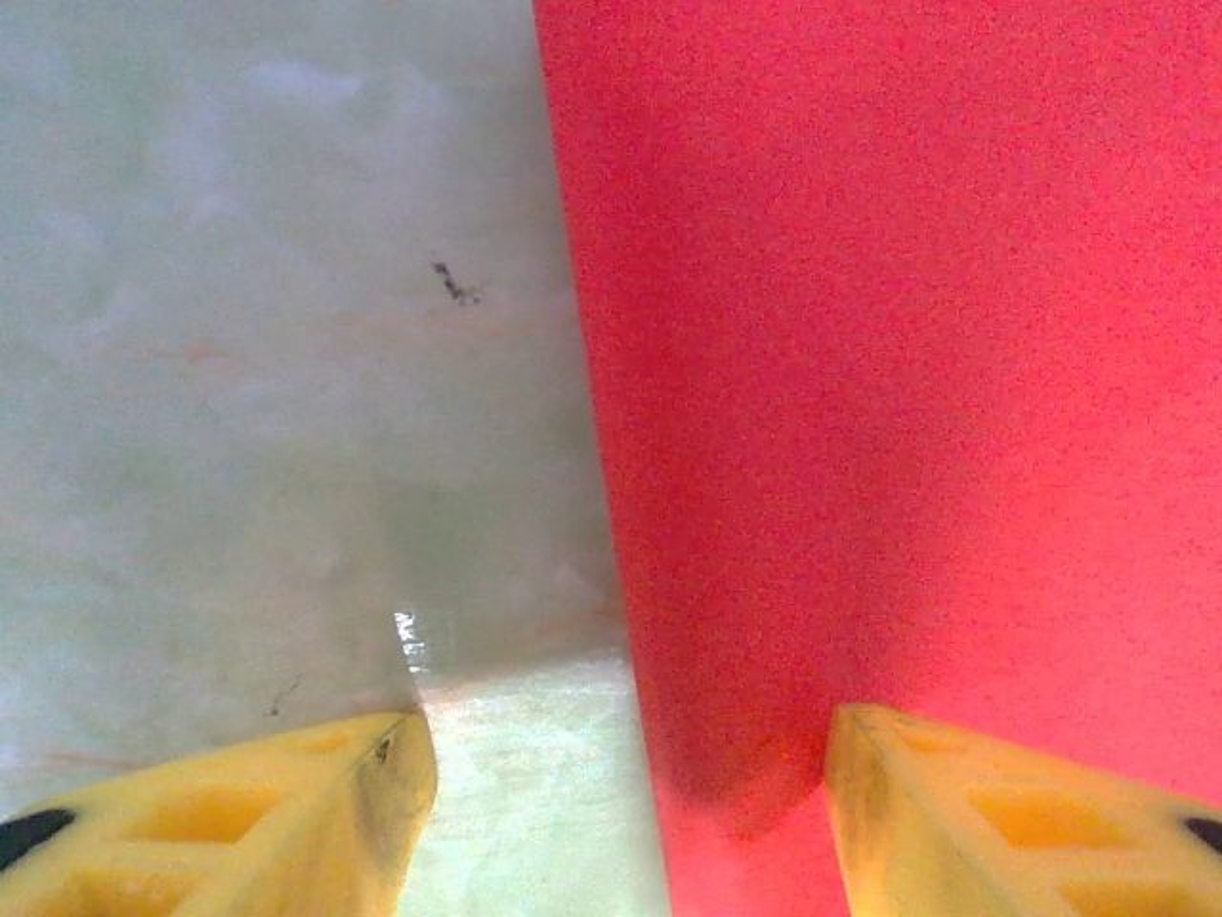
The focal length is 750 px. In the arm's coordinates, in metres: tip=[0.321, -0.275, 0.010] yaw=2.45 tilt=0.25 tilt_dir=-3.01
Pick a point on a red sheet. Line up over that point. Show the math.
Red sheet: pixel (898, 247)
Going straight down, the gripper lands at: (619, 692)
Offset right in the picture ≈ 0.029 m
Offset up in the picture ≈ 0.055 m
Picture right, in the arm's axes = (cos(yaw), sin(yaw)) = (cos(2.45), sin(2.45)) = (-0.770, 0.638)
Picture up, in the arm's axes = (-sin(yaw), cos(yaw)) = (-0.638, -0.770)
Move = offset right × picture right + offset up × picture up = 0.029 × (-0.770, 0.638) + 0.055 × (-0.638, -0.770) = (-0.057, -0.024) m
New position = tip + move = (0.321, -0.275) + (-0.057, -0.024) = (0.264, -0.299) m
Length of the move = √((-0.057)² + (-0.024)²) = 0.062 m
Already lined up (within 0.02 m)? 0.062 ≥ 0.02, so no
